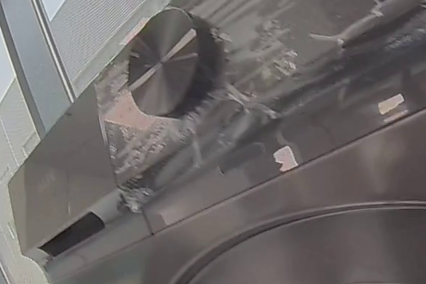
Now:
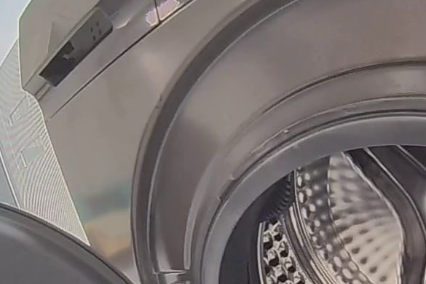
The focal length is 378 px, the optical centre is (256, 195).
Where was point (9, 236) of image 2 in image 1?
out of view
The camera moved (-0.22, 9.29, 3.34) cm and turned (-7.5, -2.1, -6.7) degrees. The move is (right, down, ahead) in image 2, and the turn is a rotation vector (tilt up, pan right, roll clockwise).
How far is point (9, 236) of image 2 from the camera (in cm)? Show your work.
Match in image 1: out of view, so can't triangulate
Depth ≈ 25.9 cm
